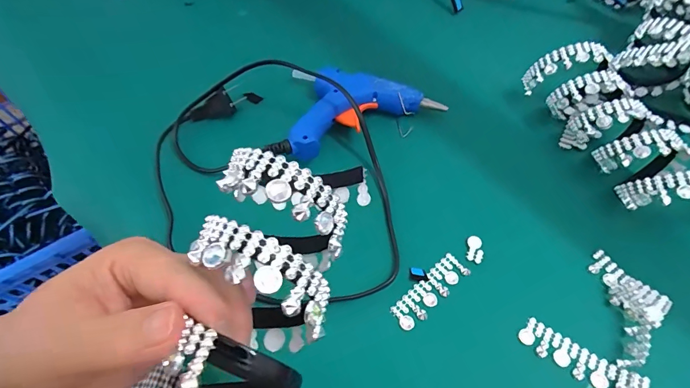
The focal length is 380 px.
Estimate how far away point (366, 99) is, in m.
0.331
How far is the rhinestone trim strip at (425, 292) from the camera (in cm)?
27.2
